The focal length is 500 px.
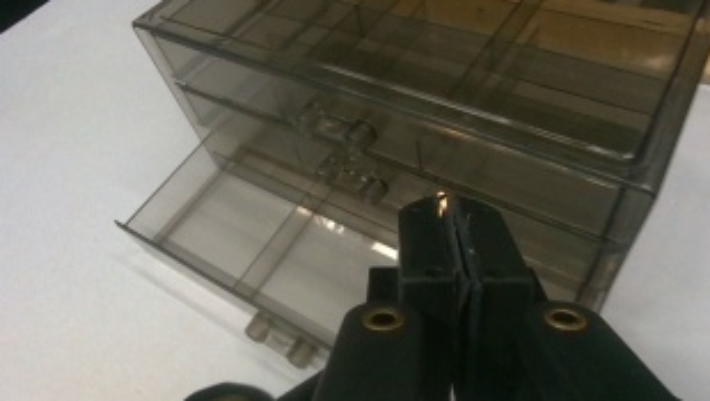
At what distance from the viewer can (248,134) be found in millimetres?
261

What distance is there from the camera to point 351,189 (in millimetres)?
237

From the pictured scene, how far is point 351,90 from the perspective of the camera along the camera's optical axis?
0.188 meters

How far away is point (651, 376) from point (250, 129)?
22.3 cm

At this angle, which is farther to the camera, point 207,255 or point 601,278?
point 207,255

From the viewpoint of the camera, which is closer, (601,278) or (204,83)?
(601,278)

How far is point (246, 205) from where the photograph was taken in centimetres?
30.0

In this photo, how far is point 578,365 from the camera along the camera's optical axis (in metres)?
0.060

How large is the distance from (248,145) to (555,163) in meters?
0.170

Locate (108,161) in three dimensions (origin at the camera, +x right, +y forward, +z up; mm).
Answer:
(-164, 348, 26)

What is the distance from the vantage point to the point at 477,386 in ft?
0.262

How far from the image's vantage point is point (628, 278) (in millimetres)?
226

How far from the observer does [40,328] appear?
27.6 centimetres

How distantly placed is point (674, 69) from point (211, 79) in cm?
19.3

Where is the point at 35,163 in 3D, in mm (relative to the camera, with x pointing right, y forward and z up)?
(-219, 362, 25)

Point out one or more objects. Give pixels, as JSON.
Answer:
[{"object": "bottom drawer", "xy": [255, 244]}]

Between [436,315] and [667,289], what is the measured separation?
0.194 m

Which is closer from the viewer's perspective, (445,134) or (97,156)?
(445,134)
